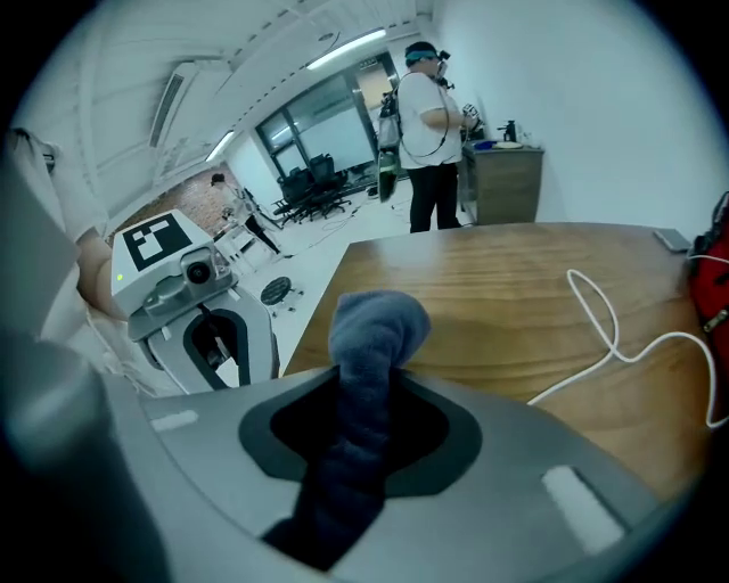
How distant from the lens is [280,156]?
3540mm

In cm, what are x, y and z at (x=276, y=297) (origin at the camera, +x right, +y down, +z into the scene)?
(-78.0, 8.5, 140.7)

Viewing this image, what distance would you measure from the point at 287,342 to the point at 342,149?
4049 mm

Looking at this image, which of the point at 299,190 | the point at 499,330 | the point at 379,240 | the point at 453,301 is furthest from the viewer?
the point at 299,190

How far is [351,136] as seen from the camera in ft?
9.90

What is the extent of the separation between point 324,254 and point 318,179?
2.06 metres

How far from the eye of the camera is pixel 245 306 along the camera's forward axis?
0.401ft

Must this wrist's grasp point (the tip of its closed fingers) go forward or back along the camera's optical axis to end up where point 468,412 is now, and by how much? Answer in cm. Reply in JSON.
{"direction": "back", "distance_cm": 5.5}

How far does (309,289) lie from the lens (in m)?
1.90

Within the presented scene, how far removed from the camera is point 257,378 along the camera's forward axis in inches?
3.44

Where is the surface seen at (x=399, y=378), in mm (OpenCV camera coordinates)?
(18, 48, 85)

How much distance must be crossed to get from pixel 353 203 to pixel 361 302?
3.69 meters

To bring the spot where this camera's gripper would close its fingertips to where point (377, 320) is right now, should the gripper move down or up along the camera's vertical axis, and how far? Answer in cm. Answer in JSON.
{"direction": "up", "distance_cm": 3.3}

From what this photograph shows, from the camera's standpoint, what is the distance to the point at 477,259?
0.24m

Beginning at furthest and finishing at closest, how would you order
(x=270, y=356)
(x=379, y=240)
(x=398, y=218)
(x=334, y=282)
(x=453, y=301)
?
(x=398, y=218) > (x=379, y=240) > (x=334, y=282) > (x=453, y=301) > (x=270, y=356)

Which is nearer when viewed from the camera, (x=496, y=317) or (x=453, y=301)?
(x=496, y=317)

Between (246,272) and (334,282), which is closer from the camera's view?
(334,282)

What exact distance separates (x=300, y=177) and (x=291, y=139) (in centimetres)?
113.7

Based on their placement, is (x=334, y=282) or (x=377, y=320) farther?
(x=334, y=282)

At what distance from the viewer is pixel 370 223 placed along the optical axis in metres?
2.44

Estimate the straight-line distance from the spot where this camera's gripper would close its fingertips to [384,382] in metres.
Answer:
0.03

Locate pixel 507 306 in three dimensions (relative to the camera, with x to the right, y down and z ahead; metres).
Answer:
(0.174, 0.023, 0.176)

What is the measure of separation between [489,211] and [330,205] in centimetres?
318.8

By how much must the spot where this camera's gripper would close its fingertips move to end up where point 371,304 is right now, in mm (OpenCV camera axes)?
(11, -42, 3)

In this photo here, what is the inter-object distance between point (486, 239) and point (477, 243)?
20 millimetres

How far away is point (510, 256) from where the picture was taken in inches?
8.74

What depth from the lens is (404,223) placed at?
2124mm
